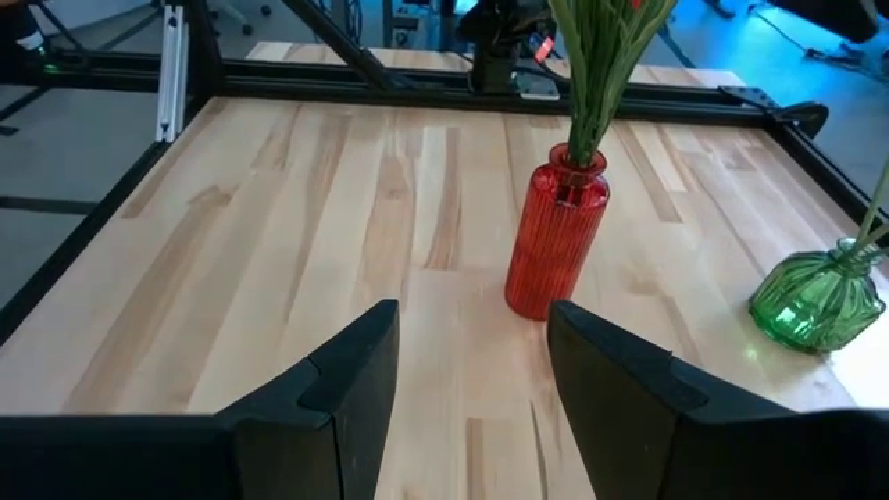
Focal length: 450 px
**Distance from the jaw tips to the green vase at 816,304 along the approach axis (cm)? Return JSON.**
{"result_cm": 18.1}

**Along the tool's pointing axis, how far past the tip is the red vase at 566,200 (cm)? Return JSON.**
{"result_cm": 17.3}

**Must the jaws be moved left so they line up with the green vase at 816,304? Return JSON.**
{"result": false}

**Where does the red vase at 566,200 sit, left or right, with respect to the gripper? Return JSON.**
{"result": "right"}

